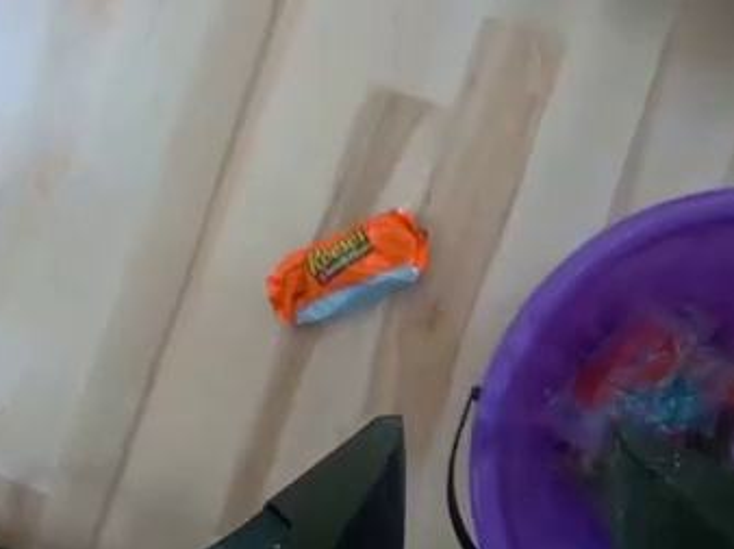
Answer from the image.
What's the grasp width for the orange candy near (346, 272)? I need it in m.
about 0.037 meters

